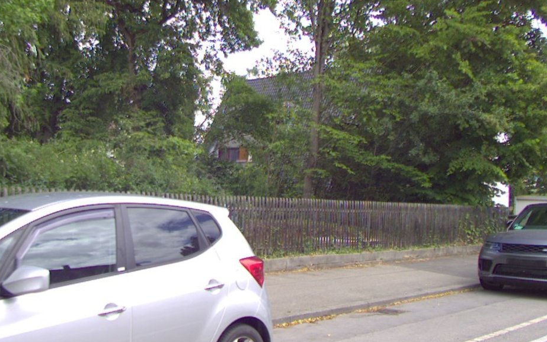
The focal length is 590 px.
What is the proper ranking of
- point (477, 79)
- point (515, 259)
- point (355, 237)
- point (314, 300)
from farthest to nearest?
1. point (477, 79)
2. point (355, 237)
3. point (515, 259)
4. point (314, 300)

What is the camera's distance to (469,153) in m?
19.4

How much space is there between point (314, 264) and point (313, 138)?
869cm

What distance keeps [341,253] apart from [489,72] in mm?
8279

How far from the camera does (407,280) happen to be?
1190 cm

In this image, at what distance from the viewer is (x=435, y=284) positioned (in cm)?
1180

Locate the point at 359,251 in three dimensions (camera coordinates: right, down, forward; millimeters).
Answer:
(1914, 1798, 14127)

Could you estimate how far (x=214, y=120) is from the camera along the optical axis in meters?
26.4

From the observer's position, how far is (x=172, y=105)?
1212 inches

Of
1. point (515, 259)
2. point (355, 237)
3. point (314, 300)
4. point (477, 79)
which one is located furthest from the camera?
point (477, 79)

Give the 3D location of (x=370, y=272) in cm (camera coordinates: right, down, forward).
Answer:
(193, 203, 1267)

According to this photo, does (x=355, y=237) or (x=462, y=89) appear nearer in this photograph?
(x=355, y=237)

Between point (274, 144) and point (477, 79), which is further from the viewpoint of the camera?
point (274, 144)

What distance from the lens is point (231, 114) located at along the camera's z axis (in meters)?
28.4

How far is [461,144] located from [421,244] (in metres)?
4.49

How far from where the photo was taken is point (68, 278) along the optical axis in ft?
12.6

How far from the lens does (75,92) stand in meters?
32.3

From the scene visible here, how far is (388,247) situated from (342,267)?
2.58 meters

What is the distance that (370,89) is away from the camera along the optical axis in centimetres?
2195

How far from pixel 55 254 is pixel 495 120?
15.3 metres

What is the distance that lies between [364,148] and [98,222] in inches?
619

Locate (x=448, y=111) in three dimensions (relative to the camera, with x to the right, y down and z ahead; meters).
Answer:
(5.38, -1.78, 20.31)

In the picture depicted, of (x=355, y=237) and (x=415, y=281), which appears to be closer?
(x=415, y=281)
